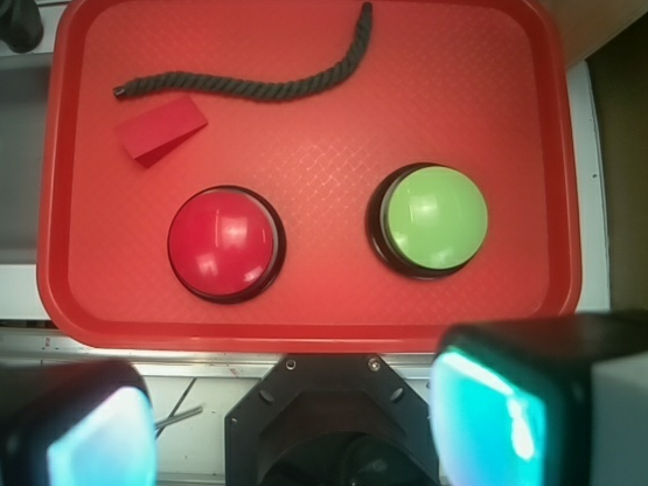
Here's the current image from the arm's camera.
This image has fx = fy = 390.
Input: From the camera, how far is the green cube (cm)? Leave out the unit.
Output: No green cube in this image
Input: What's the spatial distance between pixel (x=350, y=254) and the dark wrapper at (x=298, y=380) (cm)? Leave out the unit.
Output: Not in the image
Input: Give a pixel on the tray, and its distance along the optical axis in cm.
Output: (x=315, y=321), 29.2cm
